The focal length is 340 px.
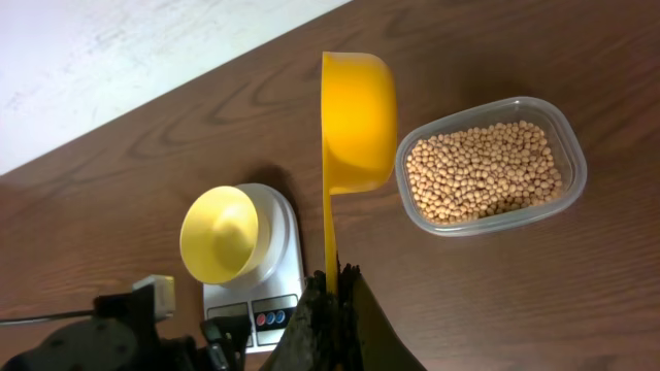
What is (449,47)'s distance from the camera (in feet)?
1.460

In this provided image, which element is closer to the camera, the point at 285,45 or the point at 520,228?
the point at 520,228

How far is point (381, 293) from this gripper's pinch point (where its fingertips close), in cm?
31.8

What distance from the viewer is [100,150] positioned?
2.270 ft

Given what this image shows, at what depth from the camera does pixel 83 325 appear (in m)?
0.242

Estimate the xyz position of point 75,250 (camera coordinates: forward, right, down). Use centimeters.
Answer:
(63.5, -48.1, 12.9)

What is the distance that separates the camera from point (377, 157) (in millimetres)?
109

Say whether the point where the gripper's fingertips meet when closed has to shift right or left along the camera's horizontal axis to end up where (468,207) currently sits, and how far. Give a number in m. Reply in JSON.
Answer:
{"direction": "right", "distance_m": 0.138}

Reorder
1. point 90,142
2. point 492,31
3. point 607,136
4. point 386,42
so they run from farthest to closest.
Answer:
1. point 90,142
2. point 386,42
3. point 492,31
4. point 607,136

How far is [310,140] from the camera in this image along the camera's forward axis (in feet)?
1.609

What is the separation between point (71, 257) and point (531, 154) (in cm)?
77.6

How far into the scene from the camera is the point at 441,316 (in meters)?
0.361

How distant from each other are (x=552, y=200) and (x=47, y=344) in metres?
0.399

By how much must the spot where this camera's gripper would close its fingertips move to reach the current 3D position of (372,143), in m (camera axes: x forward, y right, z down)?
(0.013, 0.015, -0.048)

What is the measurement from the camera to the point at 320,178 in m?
0.467

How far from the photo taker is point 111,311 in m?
0.318

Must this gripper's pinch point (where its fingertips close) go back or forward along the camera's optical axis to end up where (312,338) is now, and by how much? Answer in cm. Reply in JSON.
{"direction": "back", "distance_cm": 2.7}

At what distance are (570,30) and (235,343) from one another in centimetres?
51.8

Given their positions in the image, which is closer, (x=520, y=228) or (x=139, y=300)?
(x=139, y=300)

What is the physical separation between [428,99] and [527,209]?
0.657ft

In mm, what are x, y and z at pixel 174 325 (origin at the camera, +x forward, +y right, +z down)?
(495, -227, 211)

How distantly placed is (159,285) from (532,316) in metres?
0.376

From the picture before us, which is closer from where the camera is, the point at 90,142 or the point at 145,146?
the point at 145,146

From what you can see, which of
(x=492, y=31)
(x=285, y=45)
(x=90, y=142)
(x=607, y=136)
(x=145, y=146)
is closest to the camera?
(x=607, y=136)

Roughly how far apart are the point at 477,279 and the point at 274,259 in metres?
0.236

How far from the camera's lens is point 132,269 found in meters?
0.562

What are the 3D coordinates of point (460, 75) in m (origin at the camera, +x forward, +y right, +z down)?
(0.427, 0.171, -0.138)
